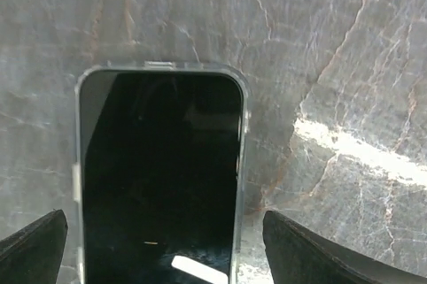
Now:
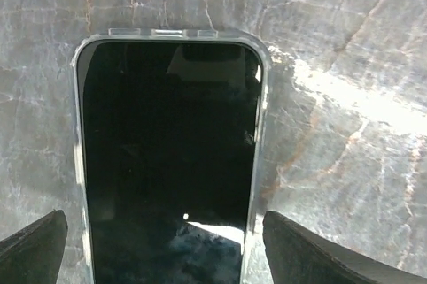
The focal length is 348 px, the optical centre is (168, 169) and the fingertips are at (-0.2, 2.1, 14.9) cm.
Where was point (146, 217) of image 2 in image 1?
[137, 236]
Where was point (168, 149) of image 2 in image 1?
[159, 170]
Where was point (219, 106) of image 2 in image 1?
[204, 130]
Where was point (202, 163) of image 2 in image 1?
[189, 183]
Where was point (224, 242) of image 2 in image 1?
[212, 261]
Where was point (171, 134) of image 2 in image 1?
[161, 157]
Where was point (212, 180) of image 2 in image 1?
[198, 200]
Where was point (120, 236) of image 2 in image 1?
[113, 254]
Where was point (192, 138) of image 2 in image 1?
[180, 160]
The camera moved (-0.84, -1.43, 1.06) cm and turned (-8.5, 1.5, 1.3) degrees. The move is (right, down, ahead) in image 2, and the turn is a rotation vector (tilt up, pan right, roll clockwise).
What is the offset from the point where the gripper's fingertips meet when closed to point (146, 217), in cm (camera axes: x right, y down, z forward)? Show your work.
In image 1: (137, 236)
Lens distortion: small
With the camera's turn undone = (137, 236) rotated by (8.5, -1.5, -1.3) degrees = (129, 184)
Disparity in y = 184 - 217 = -33 px
Pixels from centre = 184 - 169 = 15 px
Depth = (focal length * move down - pixels from centre * move ahead) / disparity = (348 * (-1.43) - 15 * 1.06) / (-33) = (-497.64 - 15.9) / (-33) = -513.54 / (-33) = 15.6 cm
Right of the camera = (x - centre x) * depth / focal length = (146 - 168) * 15.6 / 348 = -1.0 cm
Down from the camera = (y - centre y) * depth / focal length = (217 - 169) * 15.6 / 348 = 2.2 cm
From the fingertips = (right, down, depth) - fingertips = (-1.0, 2.2, 15.6) - (-0.2, 2.1, 14.9) = (-0.8, 0.1, 0.7) cm
Between the fingers? yes
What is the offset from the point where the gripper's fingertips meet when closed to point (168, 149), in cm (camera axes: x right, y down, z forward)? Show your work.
In image 1: (159, 170)
Lens distortion: small
With the camera's turn undone = (159, 170) rotated by (8.5, -1.5, -1.3) degrees = (149, 118)
Disparity in y = 118 - 149 = -31 px
Pixels from centre = 118 - 169 = -51 px
Depth = (focal length * move down - pixels from centre * move ahead) / disparity = (348 * (-1.43) - (-51) * 1.06) / (-31) = (-497.64 - (-54.06)) / (-31) = -443.58 / (-31) = 14.3 cm
Right of the camera = (x - centre x) * depth / focal length = (168 - 168) * 14.3 / 348 = 0.0 cm
Down from the camera = (y - centre y) * depth / focal length = (149 - 169) * 14.3 / 348 = -0.8 cm
From the fingertips = (right, down, depth) - fingertips = (0.0, -0.8, 14.3) - (-0.2, 2.1, 14.9) = (0.2, -2.9, -0.6) cm
Between the fingers? no
